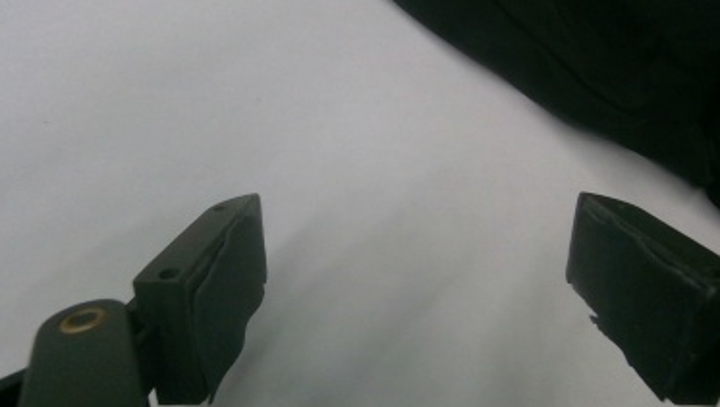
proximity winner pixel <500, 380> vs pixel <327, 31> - Pixel <500, 380>
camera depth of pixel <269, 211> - 130 millimetres
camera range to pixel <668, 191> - 163 millimetres
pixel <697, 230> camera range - 157 millimetres
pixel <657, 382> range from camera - 69 millimetres
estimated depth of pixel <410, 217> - 137 millimetres
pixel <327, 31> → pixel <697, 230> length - 164 millimetres
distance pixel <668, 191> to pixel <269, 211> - 155 millimetres
